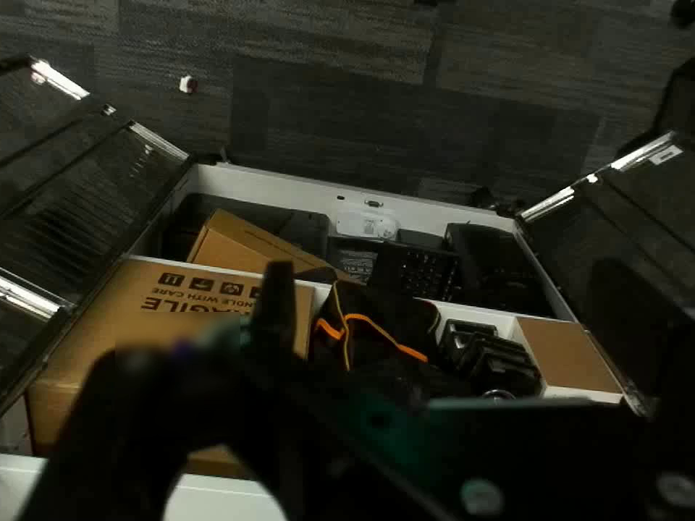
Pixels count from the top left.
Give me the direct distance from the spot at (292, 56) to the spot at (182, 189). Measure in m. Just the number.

0.46

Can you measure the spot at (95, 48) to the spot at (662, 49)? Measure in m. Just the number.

1.47

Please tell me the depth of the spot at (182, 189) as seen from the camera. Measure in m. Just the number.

1.23

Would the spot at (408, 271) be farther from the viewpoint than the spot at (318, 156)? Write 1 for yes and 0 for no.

0

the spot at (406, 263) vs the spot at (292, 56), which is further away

spot at (292, 56)

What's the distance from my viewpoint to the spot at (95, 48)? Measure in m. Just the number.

1.38

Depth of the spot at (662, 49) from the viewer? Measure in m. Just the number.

1.34

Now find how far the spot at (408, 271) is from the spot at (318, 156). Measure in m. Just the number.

0.51

